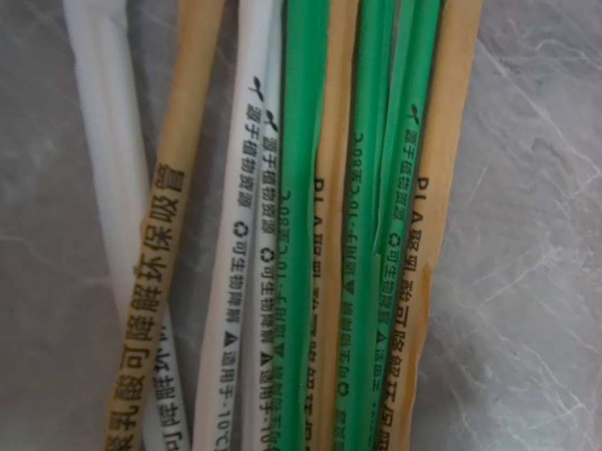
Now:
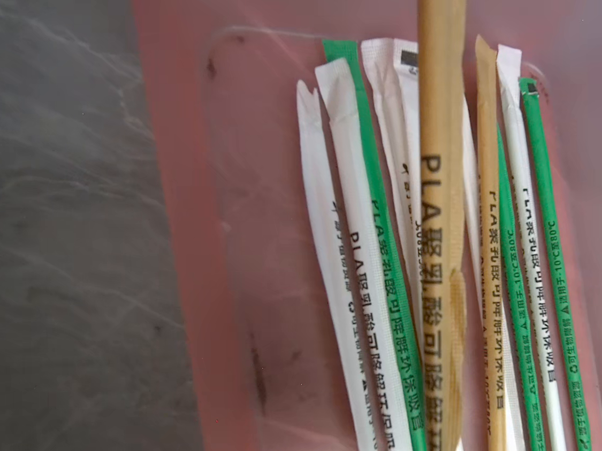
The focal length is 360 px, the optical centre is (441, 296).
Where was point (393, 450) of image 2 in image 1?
out of view
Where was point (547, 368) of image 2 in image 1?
out of view
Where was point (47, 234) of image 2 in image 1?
[555, 94]
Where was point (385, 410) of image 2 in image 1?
out of view
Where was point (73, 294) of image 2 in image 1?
[561, 152]
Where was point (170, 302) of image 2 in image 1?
out of view
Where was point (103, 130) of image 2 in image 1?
out of view
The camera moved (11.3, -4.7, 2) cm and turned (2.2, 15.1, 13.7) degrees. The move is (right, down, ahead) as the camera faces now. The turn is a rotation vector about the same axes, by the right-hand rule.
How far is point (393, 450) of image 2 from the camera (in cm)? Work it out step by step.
Match in image 1: out of view, so can't triangulate
Depth: about 14.3 cm
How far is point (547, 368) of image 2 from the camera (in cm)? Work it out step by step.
Match in image 1: out of view, so can't triangulate
Depth: about 18.0 cm
